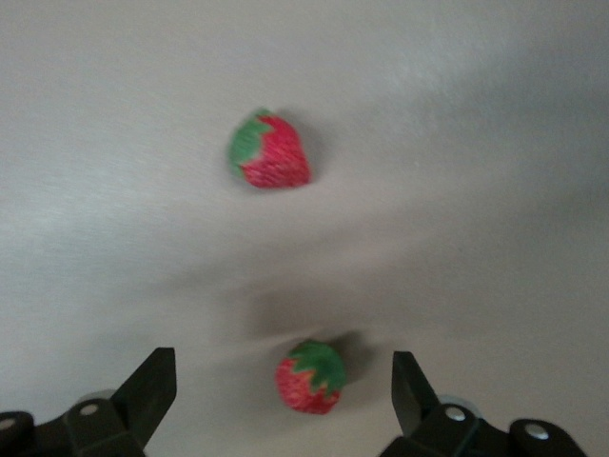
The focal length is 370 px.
Checking: how far is the strawberry @ <310, 377> from my camera right now (centimeters)? Round it. The strawberry @ <310, 377> is at a depth of 16 centimeters.
Checking: how far is the surface at <319, 323> from my camera right now (centimeters)? Round it. The surface at <319, 323> is at a depth of 18 centimeters.
Checking: how far is the surface at <116, 228> from my camera right now (centimeters)? Round it. The surface at <116, 228> is at a depth of 18 centimeters.
Checking: how far is the surface at <452, 275> from my camera right now (centimeters)? Round it. The surface at <452, 275> is at a depth of 17 centimeters.
Checking: how far is the surface at <514, 123> from my camera right now (centimeters)? Round it. The surface at <514, 123> is at a depth of 16 centimeters.
Checking: how far is the surface at <202, 16> from my camera right now (centimeters)? Round it. The surface at <202, 16> is at a depth of 16 centimeters.
Estimate how far from the lens the surface at <104, 95> is. I need it in centimeters. Round it. The surface at <104, 95> lies at roughly 16 centimeters from the camera.
How long would a straight line from the strawberry @ <310, 377> to the surface at <452, 275> be (centimeters)? Round it. The actual distance between the strawberry @ <310, 377> and the surface at <452, 275> is close to 8 centimeters.
